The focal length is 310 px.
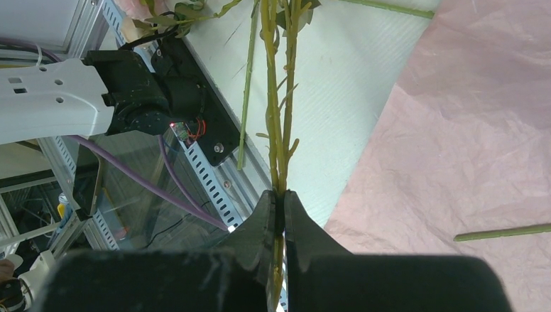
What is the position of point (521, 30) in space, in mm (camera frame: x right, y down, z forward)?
(193, -99, 234)

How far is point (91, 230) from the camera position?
2.346 feet

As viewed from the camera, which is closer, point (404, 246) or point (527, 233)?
point (527, 233)

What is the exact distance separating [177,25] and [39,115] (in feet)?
0.718

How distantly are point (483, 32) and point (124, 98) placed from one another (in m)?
0.335

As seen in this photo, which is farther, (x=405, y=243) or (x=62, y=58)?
(x=62, y=58)

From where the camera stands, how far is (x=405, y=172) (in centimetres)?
30.2

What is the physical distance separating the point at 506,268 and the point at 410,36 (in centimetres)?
23.0

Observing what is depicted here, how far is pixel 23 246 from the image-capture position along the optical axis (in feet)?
7.325

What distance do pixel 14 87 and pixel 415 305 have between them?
33.3 cm

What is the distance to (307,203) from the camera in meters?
0.379

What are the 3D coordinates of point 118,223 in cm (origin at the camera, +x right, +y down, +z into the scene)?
(-34.1, 14.7, 66.3)

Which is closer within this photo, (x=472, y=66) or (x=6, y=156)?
(x=472, y=66)

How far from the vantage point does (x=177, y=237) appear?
0.564 metres

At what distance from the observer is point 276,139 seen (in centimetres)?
14.9

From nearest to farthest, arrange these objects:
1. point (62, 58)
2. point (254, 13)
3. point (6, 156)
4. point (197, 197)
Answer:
point (254, 13) < point (197, 197) < point (62, 58) < point (6, 156)

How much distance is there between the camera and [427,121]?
0.280 metres

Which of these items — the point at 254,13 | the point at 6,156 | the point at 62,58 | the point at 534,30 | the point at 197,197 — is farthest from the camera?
the point at 6,156

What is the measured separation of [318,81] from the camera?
0.339 meters

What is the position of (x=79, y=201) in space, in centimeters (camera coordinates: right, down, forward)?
(-44.8, 10.4, 69.8)

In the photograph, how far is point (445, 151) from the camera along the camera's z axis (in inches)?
10.90

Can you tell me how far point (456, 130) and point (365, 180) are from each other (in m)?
0.102

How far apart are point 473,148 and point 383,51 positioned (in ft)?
0.402
